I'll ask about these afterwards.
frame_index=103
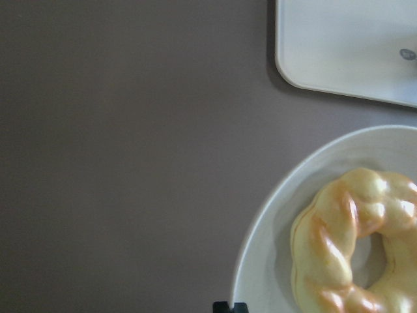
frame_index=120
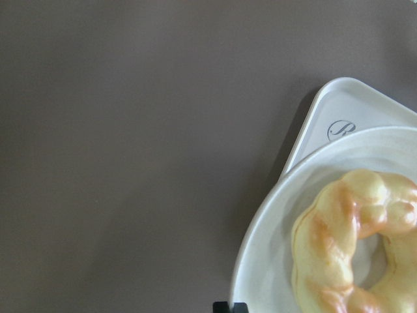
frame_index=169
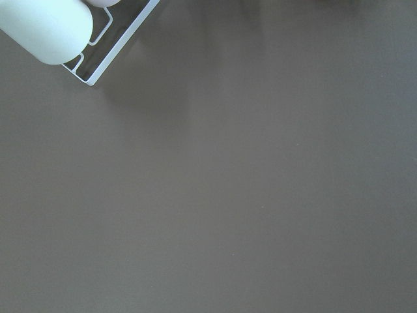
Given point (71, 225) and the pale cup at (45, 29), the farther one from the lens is point (71, 225).
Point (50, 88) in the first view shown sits 29.6 centimeters from the camera.
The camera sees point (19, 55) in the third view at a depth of 41.3 centimeters.
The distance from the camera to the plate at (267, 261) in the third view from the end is 19.0 centimeters.
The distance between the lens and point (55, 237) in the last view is 38.4 centimeters.
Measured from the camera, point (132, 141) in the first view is 31.1 centimeters away.
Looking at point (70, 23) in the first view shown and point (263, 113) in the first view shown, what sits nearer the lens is point (70, 23) in the first view shown.
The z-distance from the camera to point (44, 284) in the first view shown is 27.3 centimeters.
